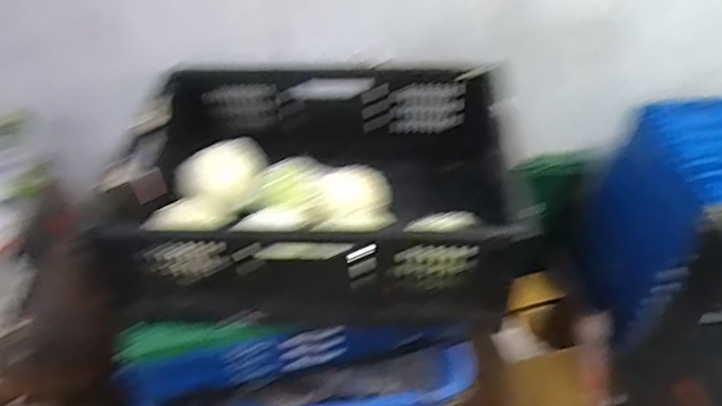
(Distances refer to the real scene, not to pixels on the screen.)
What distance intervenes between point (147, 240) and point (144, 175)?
196mm

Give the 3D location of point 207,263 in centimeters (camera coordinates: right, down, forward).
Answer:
(-22.4, 8.7, 82.7)

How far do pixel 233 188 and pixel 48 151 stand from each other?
1.264 feet

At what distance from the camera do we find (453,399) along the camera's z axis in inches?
40.35

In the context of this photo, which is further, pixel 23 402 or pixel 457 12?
pixel 23 402

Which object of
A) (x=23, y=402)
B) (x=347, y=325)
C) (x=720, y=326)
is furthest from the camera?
(x=23, y=402)

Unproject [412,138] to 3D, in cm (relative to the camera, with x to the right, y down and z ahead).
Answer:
(10.3, -12.8, 109.6)

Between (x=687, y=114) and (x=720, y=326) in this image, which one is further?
(x=687, y=114)

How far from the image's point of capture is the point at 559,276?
1.42 meters

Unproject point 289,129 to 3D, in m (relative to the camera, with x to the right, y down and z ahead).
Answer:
(-0.143, -0.149, 1.126)

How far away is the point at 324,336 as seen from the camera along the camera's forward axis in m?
0.96

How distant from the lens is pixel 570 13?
1.18 metres

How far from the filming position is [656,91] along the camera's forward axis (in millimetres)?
1332

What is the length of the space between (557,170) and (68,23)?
1.07 meters

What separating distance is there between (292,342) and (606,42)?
0.95 metres

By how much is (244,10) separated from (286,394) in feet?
2.71

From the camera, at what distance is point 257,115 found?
3.618 feet

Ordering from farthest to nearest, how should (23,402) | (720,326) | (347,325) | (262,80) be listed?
(23,402) → (262,80) → (347,325) → (720,326)

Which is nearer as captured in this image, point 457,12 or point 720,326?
point 720,326

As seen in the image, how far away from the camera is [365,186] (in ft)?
3.19

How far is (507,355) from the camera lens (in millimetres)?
1232

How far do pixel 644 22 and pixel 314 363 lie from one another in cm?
101.5

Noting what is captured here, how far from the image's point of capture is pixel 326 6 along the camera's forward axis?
1.06 metres
